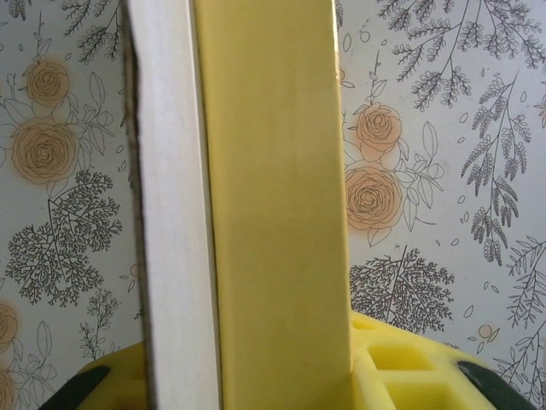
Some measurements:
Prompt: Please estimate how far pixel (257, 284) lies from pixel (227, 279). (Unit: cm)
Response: 0.6 centimetres

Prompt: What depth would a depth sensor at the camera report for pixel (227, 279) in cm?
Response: 6.1 centimetres

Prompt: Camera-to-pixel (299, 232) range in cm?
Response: 6.3 centimetres

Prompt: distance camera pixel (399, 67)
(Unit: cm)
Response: 19.4 centimetres

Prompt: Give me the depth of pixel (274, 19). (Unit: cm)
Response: 6.1 centimetres

